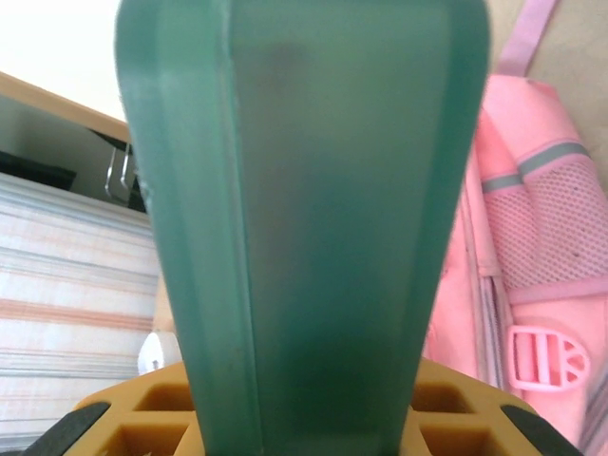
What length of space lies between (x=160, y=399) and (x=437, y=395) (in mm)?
53

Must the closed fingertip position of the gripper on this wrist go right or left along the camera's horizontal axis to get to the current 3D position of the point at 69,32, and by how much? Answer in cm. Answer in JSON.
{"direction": "left", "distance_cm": 35.2}

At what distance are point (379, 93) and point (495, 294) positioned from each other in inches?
8.41

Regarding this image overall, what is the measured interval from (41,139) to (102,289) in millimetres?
2652

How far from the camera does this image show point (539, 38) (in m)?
0.302

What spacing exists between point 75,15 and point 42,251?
487 mm

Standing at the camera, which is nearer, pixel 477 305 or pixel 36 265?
pixel 477 305

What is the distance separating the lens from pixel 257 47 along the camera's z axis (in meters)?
0.040

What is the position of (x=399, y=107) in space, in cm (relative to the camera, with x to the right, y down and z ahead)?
(1.1, -1.3, 4.2)

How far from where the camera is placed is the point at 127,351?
2.688 feet

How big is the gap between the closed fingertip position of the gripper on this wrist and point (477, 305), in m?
0.163

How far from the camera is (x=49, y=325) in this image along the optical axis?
2.446ft

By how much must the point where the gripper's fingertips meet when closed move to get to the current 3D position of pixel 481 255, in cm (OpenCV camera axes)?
(11.0, -1.6, 13.6)

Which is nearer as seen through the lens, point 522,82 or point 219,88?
point 219,88

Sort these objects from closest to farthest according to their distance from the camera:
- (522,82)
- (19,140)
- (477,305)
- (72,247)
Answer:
(477,305) < (522,82) < (72,247) < (19,140)

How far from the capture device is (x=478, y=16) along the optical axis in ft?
0.129

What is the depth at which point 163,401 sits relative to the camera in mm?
71

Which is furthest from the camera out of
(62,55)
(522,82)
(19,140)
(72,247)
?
(19,140)

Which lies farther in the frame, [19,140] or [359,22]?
[19,140]

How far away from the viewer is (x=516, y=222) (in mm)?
233

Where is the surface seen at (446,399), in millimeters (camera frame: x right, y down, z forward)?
(27, 33, 70)

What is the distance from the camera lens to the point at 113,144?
116.78 inches

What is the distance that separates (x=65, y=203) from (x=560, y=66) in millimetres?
918

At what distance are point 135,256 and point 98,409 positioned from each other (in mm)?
924

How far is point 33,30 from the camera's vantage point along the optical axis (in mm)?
555

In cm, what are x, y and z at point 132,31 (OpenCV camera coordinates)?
(-1.8, -2.1, 4.0)

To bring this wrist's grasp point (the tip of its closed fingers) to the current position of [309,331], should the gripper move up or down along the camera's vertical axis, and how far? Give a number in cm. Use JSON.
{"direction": "up", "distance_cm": 1.9}
